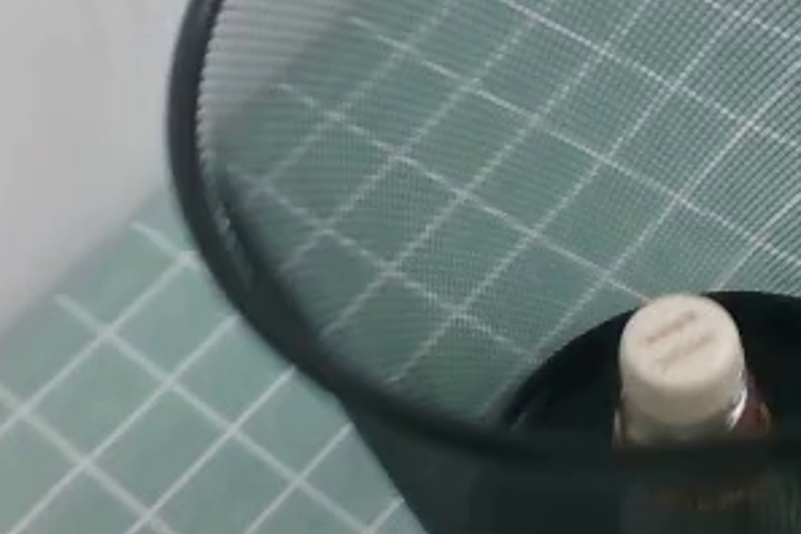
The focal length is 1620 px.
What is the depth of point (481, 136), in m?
0.716
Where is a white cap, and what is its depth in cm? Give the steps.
Pixel: (683, 360)
Edges: (674, 298), (688, 424)
Size in pixels = sqrt((688 - 674)^2 + (424 - 298)^2) = 127 px
Physical size ≈ 3.3 cm
Depth = focal length * physical size / size in pixels = 1620 * 3.3 / 127 = 42.1 cm
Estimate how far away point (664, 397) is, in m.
0.410
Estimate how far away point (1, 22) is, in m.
0.608
